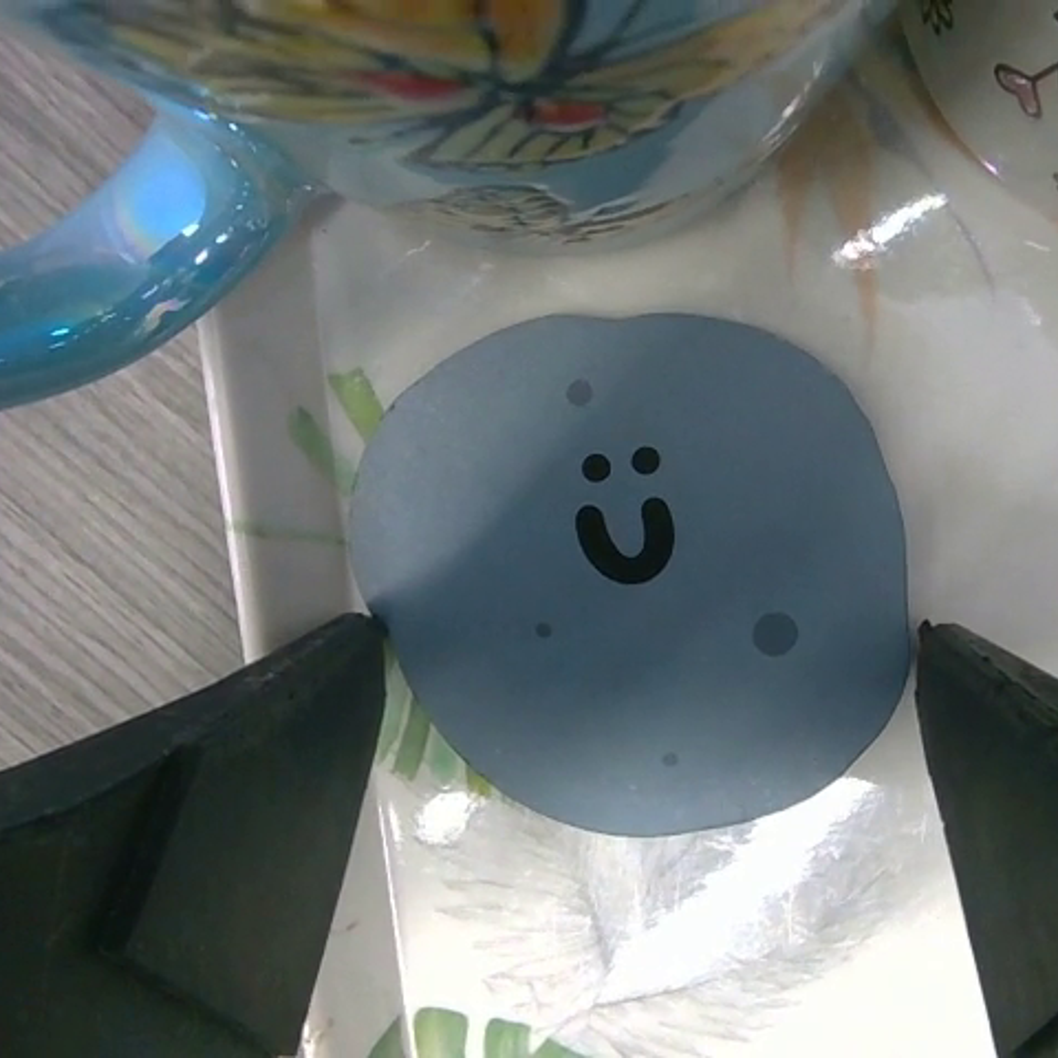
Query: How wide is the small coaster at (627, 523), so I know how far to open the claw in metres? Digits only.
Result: 0.085
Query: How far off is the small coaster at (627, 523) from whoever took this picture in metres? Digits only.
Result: 0.144
